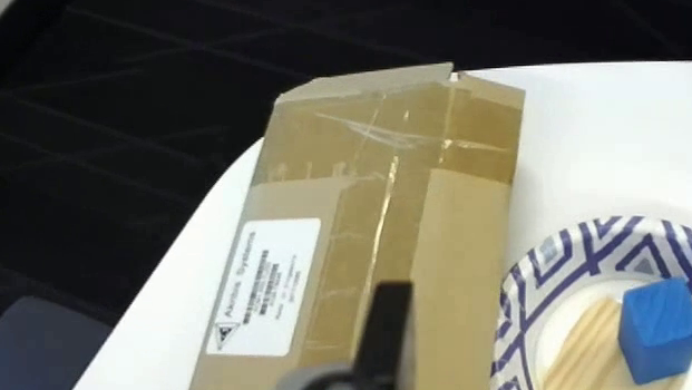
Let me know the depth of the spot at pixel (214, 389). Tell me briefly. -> 42.1 cm, roughly.
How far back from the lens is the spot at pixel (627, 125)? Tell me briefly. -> Its depth is about 49.1 cm.
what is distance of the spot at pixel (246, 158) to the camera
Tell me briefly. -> I'd say 54.7 cm.
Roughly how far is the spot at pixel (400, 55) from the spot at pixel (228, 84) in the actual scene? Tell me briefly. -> That's roughly 32.0 cm.
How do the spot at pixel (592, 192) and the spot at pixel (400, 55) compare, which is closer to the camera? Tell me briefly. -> The spot at pixel (592, 192) is the nearer one.
